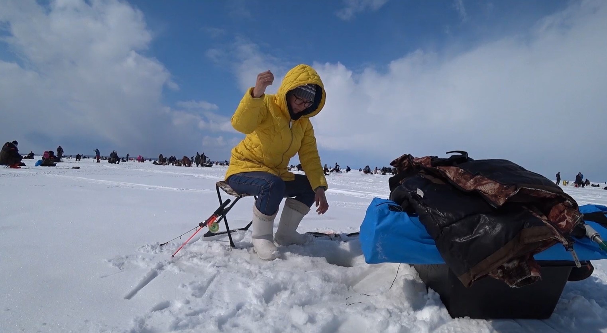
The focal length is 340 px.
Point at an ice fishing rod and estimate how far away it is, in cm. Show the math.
Pixel: (206, 223)
Edges: (170, 256), (230, 200)
Size in pixels = sqrt((230 - 170)^2 + (256 - 200)^2) = 82 px
True size ≈ 50.5 cm
Distance from the camera = focal length * true size / size in pixels = 340 * 50.5 / 82 = 209.4 cm
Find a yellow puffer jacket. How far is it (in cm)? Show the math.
Pixel: (277, 133)
Edges: (268, 171), (295, 66)
Size in pixels = sqrt((295 - 268)^2 + (171 - 66)^2) = 108 px
True size ≈ 68.2 cm
Distance from the camera = focal length * true size / size in pixels = 340 * 68.2 / 108 = 214.7 cm
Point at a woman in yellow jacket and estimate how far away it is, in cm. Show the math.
Pixel: (274, 156)
Edges: (274, 257), (292, 68)
Size in pixels = sqrt((292 - 274)^2 + (257 - 68)^2) = 190 px
True size ≈ 117.9 cm
Distance from the camera = focal length * true size / size in pixels = 340 * 117.9 / 190 = 211.0 cm
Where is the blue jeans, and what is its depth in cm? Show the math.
Pixel: (272, 189)
Edges: (227, 183), (314, 194)
Size in pixels = sqrt((314 - 227)^2 + (194 - 183)^2) = 88 px
True size ≈ 51.7 cm
Distance from the camera = focal length * true size / size in pixels = 340 * 51.7 / 88 = 199.8 cm
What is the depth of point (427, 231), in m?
1.43
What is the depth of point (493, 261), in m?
1.24
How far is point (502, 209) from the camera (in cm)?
131.2
